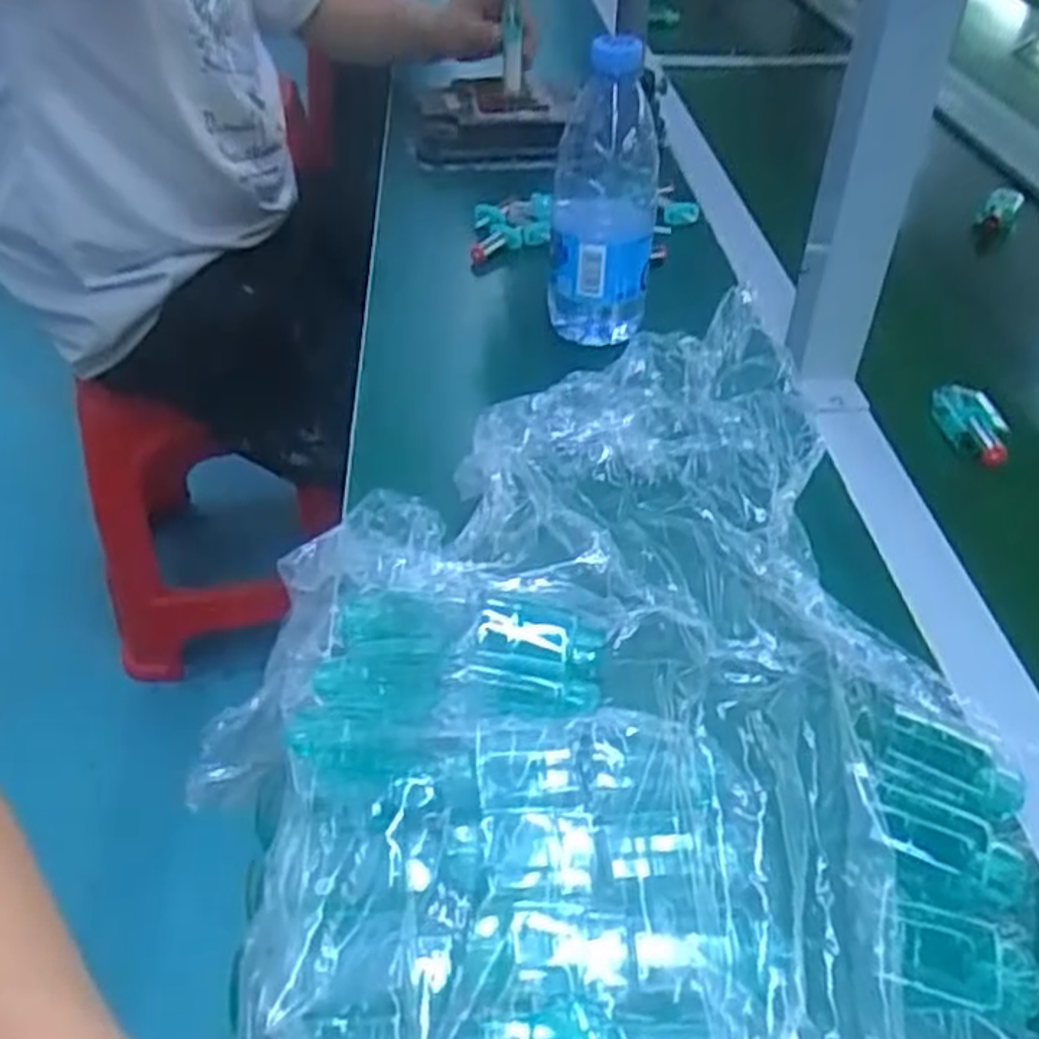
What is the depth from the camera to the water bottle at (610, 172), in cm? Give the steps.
Edges: (616, 35), (596, 346)
Physical size parallel to the image plane ≈ 21.5 cm
Size in the image = sqrt((616 - 596)^2 + (346 - 35)^2) = 312 px
Focal length ≈ 950 px
Depth = focal length * physical size / size in the image = 950 * 21.5 / 312 = 65.5 cm
